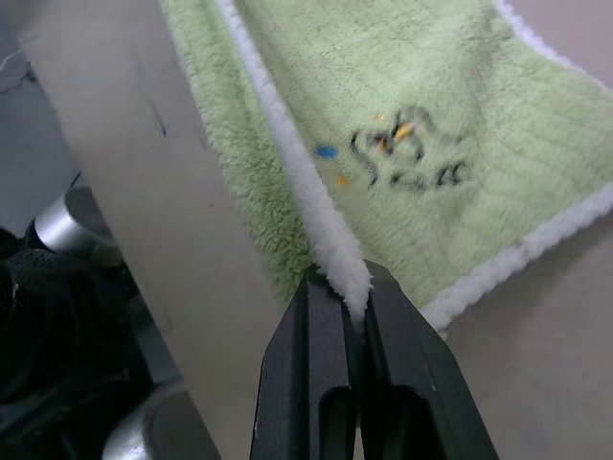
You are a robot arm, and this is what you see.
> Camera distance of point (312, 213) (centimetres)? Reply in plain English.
That's 8.1 cm.
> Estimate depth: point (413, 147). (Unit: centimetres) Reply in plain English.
Estimated at 12.7 cm.
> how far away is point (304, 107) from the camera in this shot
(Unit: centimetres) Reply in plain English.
Maybe 14.2 cm.
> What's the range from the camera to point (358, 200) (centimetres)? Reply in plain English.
It's 12.2 cm away.
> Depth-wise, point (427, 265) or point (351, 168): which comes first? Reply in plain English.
The nearer one is point (427, 265).
